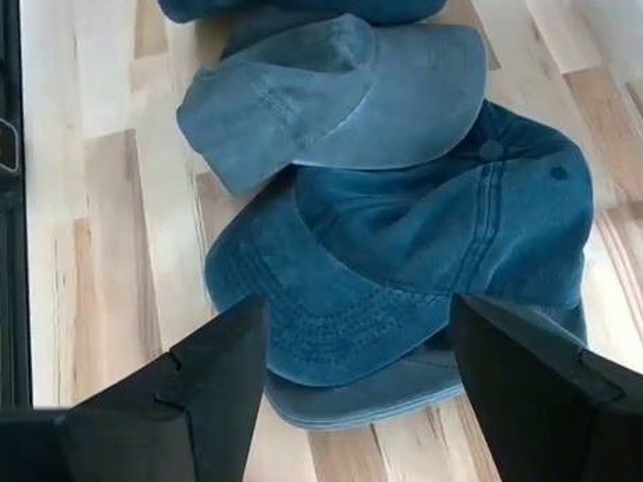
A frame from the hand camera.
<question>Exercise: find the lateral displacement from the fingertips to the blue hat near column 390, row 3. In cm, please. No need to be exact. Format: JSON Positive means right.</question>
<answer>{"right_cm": 3}</answer>
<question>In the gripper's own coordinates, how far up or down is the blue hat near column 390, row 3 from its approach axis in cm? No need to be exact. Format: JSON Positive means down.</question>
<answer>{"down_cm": -10}</answer>
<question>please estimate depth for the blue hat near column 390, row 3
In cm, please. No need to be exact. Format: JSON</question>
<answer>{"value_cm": 31}</answer>
